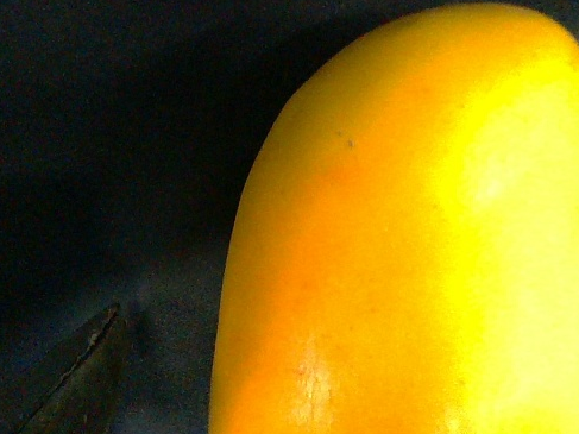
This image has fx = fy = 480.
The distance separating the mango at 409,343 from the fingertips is 4.1 cm.
